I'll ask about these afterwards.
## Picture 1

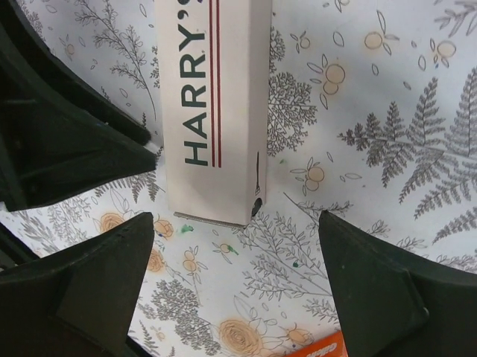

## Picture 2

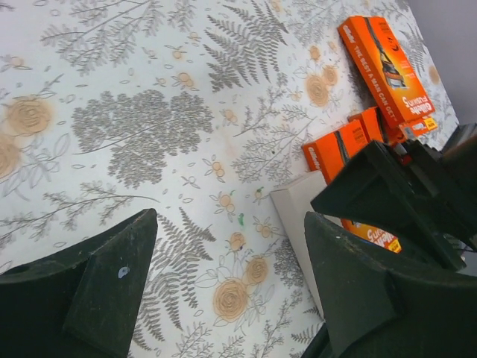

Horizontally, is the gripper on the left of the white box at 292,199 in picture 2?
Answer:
Yes.
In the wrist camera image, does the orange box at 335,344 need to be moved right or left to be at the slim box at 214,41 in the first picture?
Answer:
Left.
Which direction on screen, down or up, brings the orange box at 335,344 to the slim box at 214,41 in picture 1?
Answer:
Up.
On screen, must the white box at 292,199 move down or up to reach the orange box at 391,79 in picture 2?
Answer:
Up.
